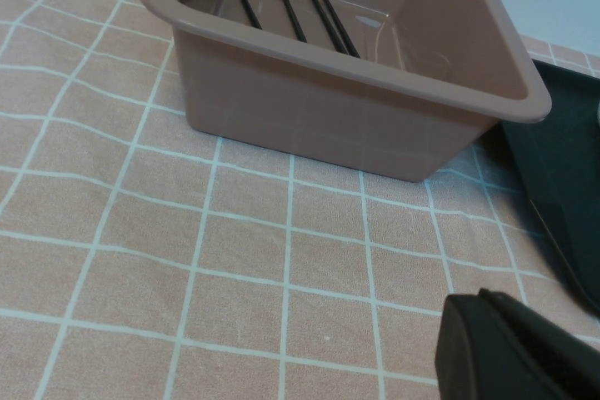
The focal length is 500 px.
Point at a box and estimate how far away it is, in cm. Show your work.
Location: (325, 105)
Opposite edges: (183, 91), (547, 91)
Size in the image = 547 − 183 = 364 px
Real size ≈ 20.5 cm
Depth = focal length × real size / size in the image = 500 × 20.5 / 364 = 28.2 cm
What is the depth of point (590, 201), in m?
0.378
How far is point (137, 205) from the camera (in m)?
0.261
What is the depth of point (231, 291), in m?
0.242
